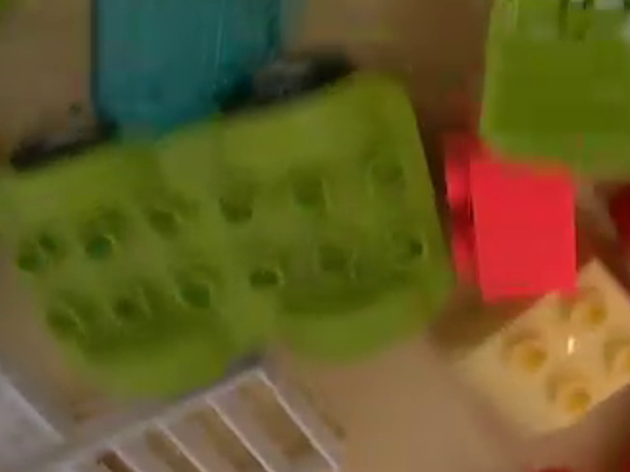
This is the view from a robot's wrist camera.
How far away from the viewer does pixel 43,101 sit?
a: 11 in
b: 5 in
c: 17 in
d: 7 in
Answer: d: 7 in
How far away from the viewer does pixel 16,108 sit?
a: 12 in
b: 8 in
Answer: b: 8 in
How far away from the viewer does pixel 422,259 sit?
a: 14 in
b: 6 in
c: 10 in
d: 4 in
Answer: b: 6 in
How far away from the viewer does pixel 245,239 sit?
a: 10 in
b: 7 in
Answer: b: 7 in
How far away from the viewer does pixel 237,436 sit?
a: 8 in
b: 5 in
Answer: a: 8 in
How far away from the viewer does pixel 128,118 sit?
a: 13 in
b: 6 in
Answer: b: 6 in
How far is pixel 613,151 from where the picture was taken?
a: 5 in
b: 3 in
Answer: a: 5 in
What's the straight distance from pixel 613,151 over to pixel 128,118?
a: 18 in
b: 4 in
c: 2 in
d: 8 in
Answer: b: 4 in
